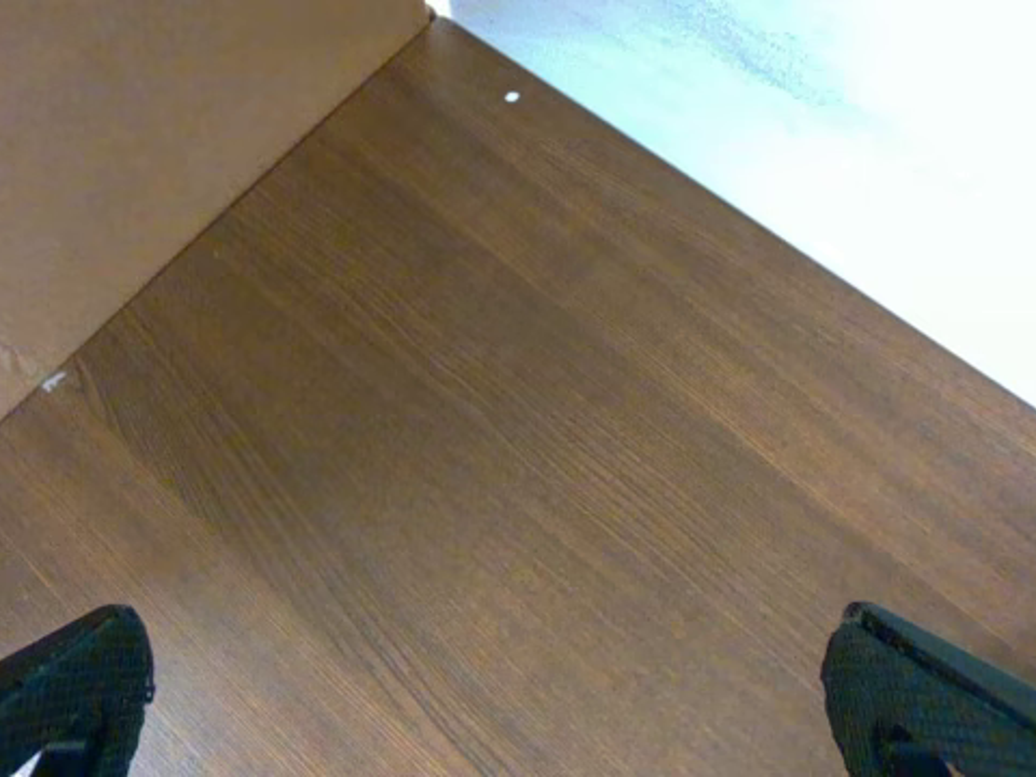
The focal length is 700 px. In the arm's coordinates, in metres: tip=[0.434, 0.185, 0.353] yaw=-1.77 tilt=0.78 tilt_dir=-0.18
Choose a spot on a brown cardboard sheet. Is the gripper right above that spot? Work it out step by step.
Brown cardboard sheet: at (39, 132)
Going straight down, the gripper lands at: (512, 630)
Offset right in the picture ≈ -0.266 m
Offset up in the picture ≈ 0.263 m
Picture right, in the arm's axes = (cos(yaw), sin(yaw)) = (cos(-1.77), sin(-1.77)) = (-0.198, -0.980)
Picture up, in the arm's axes = (-sin(yaw), cos(yaw)) = (0.980, -0.198)
Move = offset right · picture right + offset up · picture up = -0.266 · (-0.198, -0.980) + 0.263 · (0.980, -0.198) = (0.310, 0.209) m
Goal = tip + move = (0.434, 0.185) + (0.310, 0.209) = (0.744, 0.394) m
Length of the move = √(0.310² + 0.209²) = 0.374 m
Lined up (within 0.02 m)? 0.374 ≥ 0.02, so no
